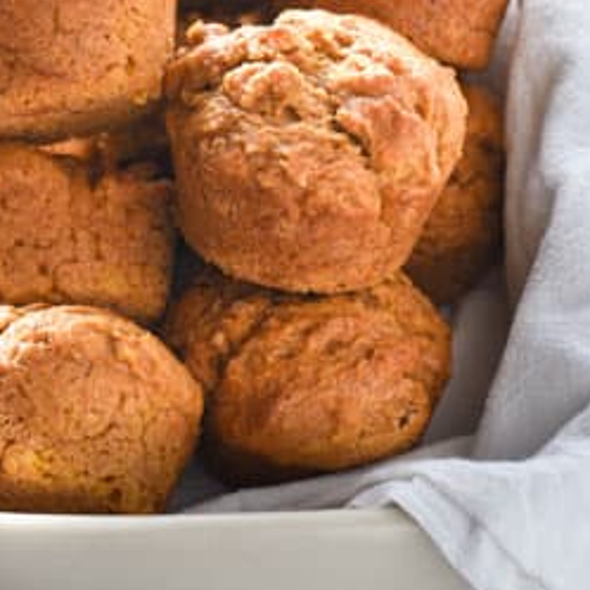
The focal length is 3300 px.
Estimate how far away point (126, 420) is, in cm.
72.7
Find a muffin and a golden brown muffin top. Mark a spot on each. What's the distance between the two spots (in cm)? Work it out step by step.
Muffin: at (309, 148), depth ≈ 74.4 cm
Golden brown muffin top: at (321, 98), depth ≈ 75.4 cm
Gap across the image ≈ 1.2 cm
Depth gap = 75.4 − 74.4 = 1.0 cm
Distance = √(gap across the image² + depth gap²) = √(1.2² + 1.0²) = 1.6 cm
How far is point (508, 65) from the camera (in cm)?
83.8
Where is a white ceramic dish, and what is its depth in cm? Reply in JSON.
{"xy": [162, 567], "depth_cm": 72.3}
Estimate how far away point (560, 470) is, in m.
0.730
